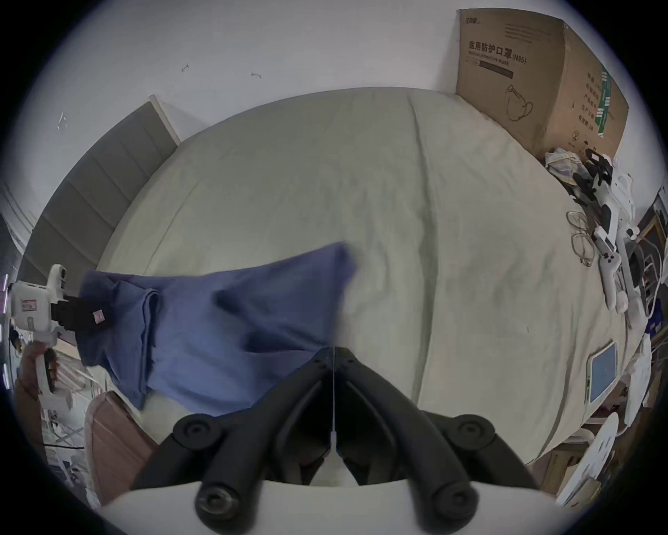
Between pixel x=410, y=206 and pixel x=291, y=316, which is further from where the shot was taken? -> pixel x=410, y=206
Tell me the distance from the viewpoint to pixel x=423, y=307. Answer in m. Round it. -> 0.18 metres
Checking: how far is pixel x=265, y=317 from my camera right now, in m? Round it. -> 0.20 metres
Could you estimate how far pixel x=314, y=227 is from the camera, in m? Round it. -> 0.24 metres
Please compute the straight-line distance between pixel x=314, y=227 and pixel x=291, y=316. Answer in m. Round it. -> 0.11 metres
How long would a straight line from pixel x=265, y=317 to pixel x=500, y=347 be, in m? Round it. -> 0.25 metres
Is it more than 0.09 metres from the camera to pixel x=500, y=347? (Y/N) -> Y
